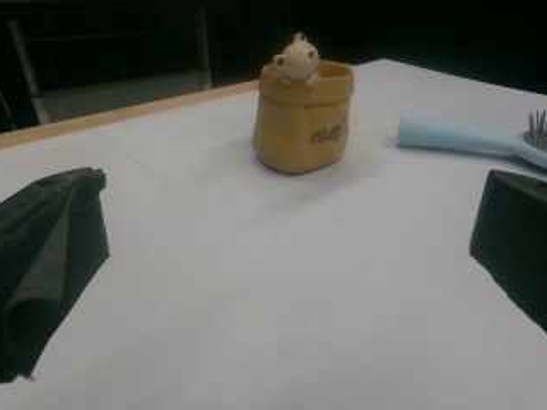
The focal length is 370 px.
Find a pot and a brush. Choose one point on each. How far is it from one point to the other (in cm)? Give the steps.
Pot: pixel (305, 118), depth ≈ 28.0 cm
Brush: pixel (506, 140), depth ≈ 32.8 cm
Offset in the image plane ≈ 18.5 cm
Depth offset = 32.8 − 28.0 = 4.8 cm
Total distance = √(offset in the image plane² + depth offset²) = √(18.5² + 4.8²) = 19.1 cm
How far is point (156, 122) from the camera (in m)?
0.41
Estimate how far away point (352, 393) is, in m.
0.15
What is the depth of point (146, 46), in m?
1.62
